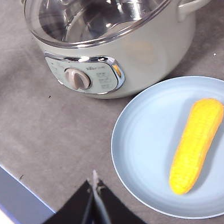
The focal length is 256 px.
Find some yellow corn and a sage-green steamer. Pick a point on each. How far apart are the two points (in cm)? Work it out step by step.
Yellow corn: at (197, 144), depth ~ 31.3 cm
Sage-green steamer: at (146, 50), depth ~ 33.0 cm
Offset in the image plane ~ 13.2 cm
Depth offset = 33.0 - 31.3 = 1.7 cm
Total distance = sqrt(offset in the image plane**2 + depth offset**2) = sqrt(13.2**2 + 1.7**2) = 13.3 cm
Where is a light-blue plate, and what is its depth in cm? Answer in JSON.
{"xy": [146, 131], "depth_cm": 38.1}
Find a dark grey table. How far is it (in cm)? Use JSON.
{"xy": [10, 102], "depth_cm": 50.7}
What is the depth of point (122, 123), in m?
0.386
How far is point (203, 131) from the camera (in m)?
0.317
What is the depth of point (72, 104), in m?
0.455
